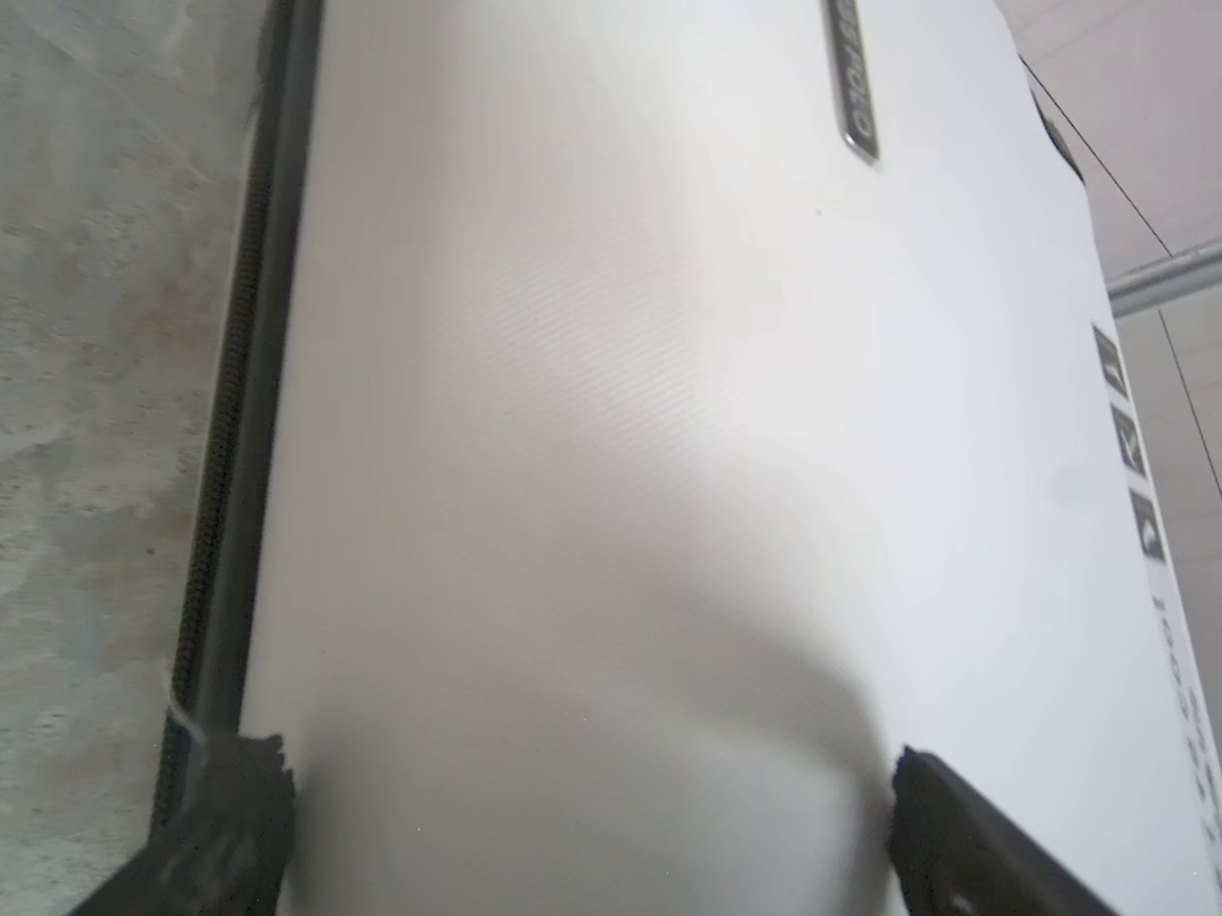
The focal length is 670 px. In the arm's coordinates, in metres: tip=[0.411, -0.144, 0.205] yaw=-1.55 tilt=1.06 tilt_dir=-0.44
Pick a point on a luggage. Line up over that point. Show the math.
Luggage: at (651, 285)
Going straight down, the gripper lands at: (588, 782)
Error right in the picture ≈ -0.008 m (measured in the arm's xy plane; from this camera angle, the point appears right of the landing spot)
Error up in the picture ≈ 0.062 m
Picture right, in the arm's axes = (cos(yaw), sin(yaw)) = (cos(-1.55), sin(-1.55)) = (0.021, -1.000)
Picture up, in the arm's axes = (-sin(yaw), cos(yaw)) = (1.000, 0.021)
Move = error right × picture right + error up × picture up = -0.008 × (0.021, -1.000) + 0.062 × (1.000, 0.021) = (0.062, 0.009) m
Target = tip + move = (0.411, -0.144) + (0.062, 0.009) = (0.473, -0.135) m
Distance to move = √(0.062² + 0.009²) = 0.063 m
Lined up before moving (within 0.02 m)? 0.063 ≥ 0.02, so no
